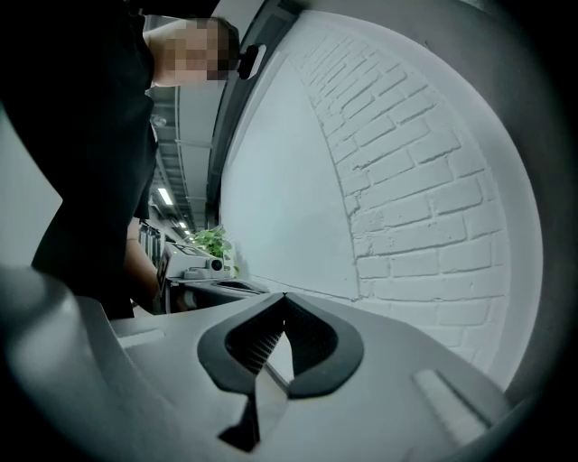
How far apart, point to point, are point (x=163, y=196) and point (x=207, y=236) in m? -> Around 3.42 m, point to point.
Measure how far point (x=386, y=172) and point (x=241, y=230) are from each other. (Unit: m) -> Just about 1.32 m.
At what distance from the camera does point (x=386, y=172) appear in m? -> Approximately 0.30 m.
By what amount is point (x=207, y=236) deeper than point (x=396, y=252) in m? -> Something like 0.94 m.
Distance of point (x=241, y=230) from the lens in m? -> Roughly 1.37 m from the viewpoint.
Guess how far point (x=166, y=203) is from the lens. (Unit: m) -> 3.38 m or so.
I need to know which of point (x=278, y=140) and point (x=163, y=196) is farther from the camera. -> My answer is point (x=163, y=196).
